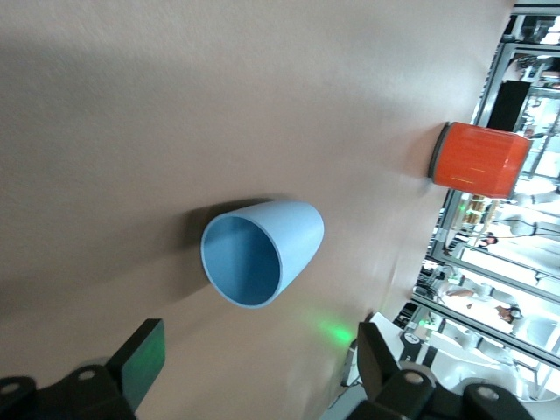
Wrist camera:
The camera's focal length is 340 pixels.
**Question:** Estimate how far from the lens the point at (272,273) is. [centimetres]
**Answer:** Approximately 30.7 centimetres.

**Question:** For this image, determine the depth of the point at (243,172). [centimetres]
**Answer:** Approximately 29.3 centimetres.

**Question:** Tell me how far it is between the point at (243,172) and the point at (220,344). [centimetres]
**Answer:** Approximately 18.2 centimetres.

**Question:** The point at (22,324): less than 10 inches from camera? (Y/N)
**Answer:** Y.

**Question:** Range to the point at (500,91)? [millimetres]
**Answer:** Approximately 1820 millimetres.

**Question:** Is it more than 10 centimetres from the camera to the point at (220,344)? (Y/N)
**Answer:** Y.

